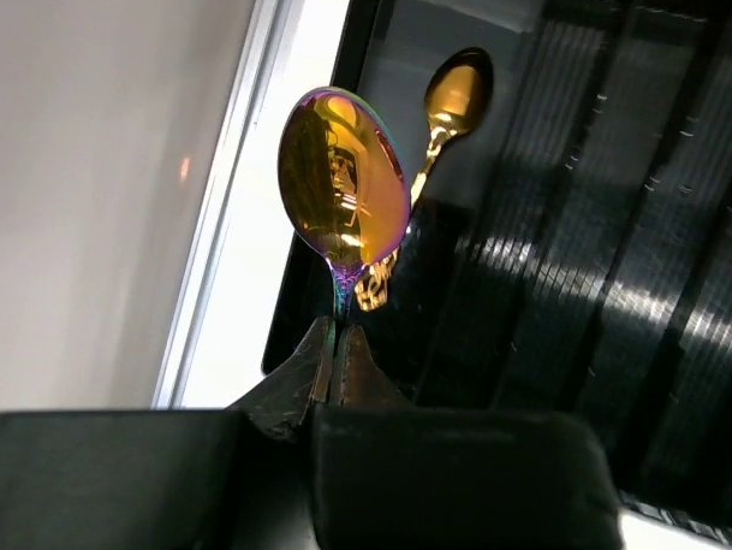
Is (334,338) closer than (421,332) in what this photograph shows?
Yes

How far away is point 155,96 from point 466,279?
0.715 ft

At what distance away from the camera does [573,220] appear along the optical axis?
0.864 ft

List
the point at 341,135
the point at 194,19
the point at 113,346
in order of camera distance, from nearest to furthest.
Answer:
the point at 341,135
the point at 194,19
the point at 113,346

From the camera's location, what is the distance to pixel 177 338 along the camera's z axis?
13.02 inches

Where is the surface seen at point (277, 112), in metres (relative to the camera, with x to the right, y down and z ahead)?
(-0.055, -0.101, 0.293)

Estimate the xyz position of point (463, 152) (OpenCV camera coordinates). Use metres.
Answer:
(0.055, -0.070, 0.269)

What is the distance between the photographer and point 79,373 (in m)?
0.32

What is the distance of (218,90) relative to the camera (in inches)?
11.57

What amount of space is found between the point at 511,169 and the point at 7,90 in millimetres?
292

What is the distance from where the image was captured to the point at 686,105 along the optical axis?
24.5 centimetres

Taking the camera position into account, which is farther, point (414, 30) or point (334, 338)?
point (414, 30)

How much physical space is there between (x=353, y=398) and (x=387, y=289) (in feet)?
0.68

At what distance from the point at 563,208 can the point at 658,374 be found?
10.9 centimetres

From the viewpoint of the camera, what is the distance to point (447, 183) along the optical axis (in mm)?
274

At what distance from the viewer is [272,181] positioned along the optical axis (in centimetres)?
30.0

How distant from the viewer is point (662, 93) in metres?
0.25

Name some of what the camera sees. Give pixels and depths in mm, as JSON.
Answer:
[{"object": "copper-gold spoon", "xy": [456, 95], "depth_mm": 263}, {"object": "black cutlery tray", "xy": [648, 228], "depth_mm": 257}]
